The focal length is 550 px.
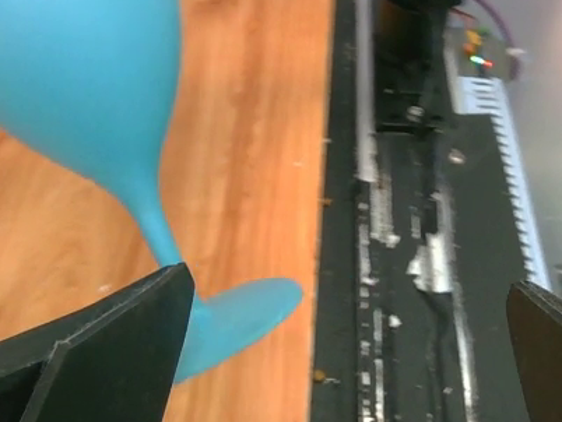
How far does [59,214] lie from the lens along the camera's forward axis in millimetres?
406

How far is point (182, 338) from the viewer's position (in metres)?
0.148

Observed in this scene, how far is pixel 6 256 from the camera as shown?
38.8cm

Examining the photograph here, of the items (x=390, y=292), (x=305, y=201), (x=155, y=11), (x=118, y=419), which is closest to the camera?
(x=118, y=419)

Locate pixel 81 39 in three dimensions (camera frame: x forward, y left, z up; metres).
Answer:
(0.151, 0.052, 0.045)

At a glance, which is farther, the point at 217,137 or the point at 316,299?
the point at 217,137

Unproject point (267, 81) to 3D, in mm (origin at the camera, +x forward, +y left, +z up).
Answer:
(483, 11, 113)

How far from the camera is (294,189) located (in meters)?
0.413

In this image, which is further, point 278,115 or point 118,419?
point 278,115

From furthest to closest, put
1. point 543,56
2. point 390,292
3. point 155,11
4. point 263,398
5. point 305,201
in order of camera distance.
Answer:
point 543,56, point 305,201, point 390,292, point 263,398, point 155,11

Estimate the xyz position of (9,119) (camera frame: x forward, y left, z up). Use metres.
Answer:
(0.165, 0.077, 0.026)

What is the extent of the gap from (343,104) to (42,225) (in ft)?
0.825

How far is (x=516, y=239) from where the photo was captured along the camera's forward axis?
0.376 metres

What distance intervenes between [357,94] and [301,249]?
0.556ft

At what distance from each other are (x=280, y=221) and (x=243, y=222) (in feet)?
0.085

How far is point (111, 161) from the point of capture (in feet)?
0.560

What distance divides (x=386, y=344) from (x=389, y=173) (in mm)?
140

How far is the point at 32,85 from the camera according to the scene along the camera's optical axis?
154mm

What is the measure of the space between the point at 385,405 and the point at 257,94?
278mm

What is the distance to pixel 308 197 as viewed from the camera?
0.407 m

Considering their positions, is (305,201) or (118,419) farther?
(305,201)

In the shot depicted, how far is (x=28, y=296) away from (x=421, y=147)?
11.83 inches

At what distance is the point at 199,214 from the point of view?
40.2 centimetres
